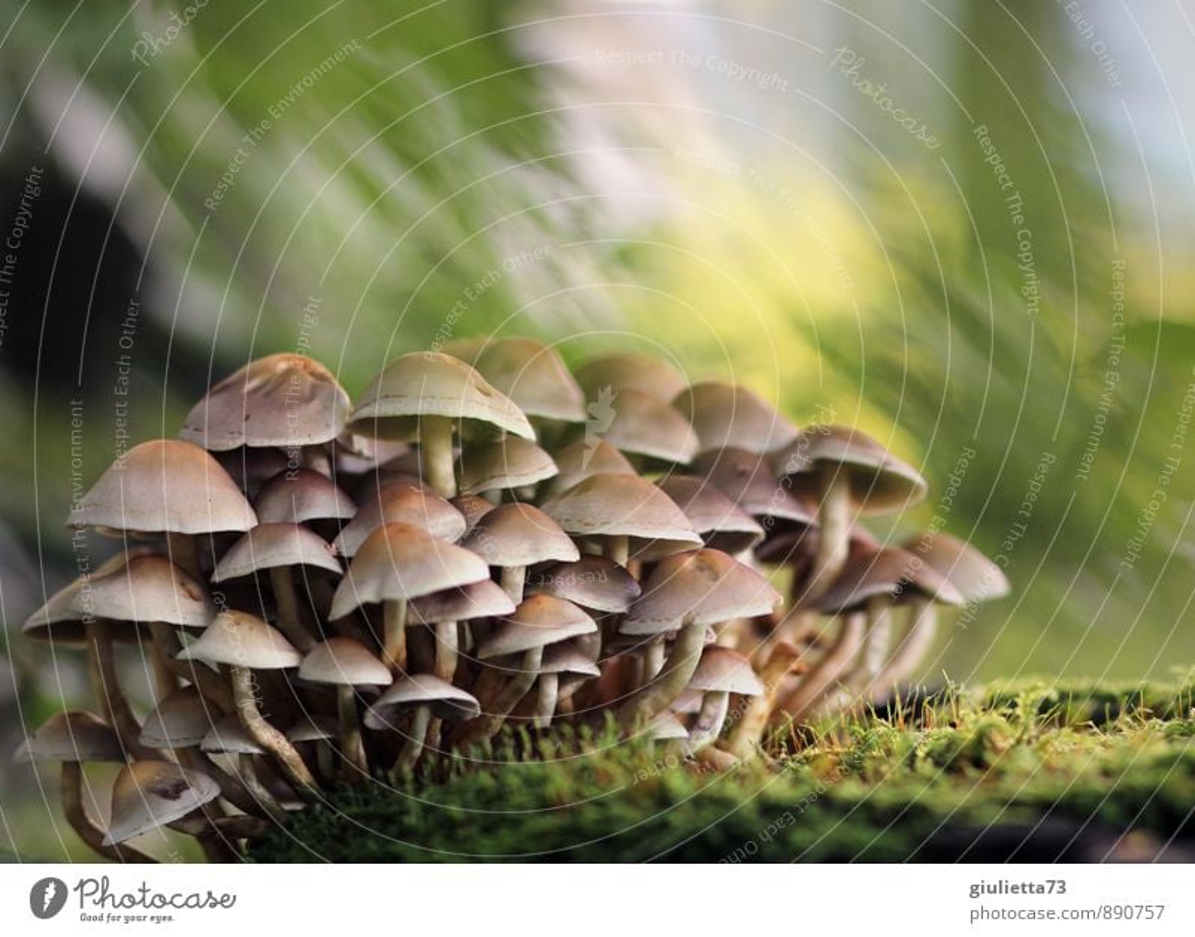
Prompt: What width must the gripper clear to close on the mushroom stem @ [269, 733], in millimetres? Leave out the unit.
Response: 5

Prompt: Width across the mushroom @ [435, 410], please. Report lengths in millimetres. Leave out the unit.
Response: 33

Prompt: Sanity check: how long is the mushroom stem @ [269, 733] really, in millimetres? Leave out the unit.
Response: 30

